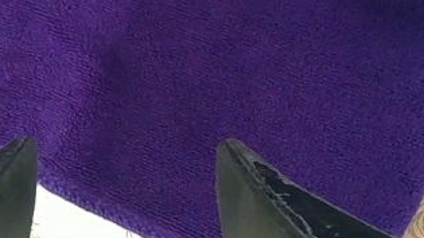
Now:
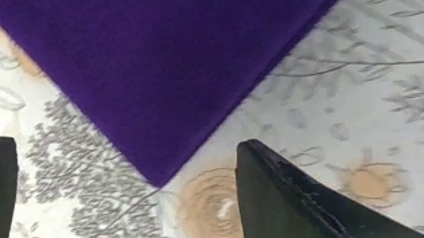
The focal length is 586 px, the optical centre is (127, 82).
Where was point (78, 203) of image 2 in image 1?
out of view
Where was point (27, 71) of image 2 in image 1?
out of view
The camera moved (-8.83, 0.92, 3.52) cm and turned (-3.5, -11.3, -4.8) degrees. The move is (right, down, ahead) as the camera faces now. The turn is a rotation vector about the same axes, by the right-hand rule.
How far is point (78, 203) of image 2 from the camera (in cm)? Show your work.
In image 1: out of view, so can't triangulate
Estimated depth ≈ 25.3 cm
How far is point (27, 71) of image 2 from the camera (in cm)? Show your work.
In image 1: out of view, so can't triangulate
Estimated depth ≈ 25.9 cm
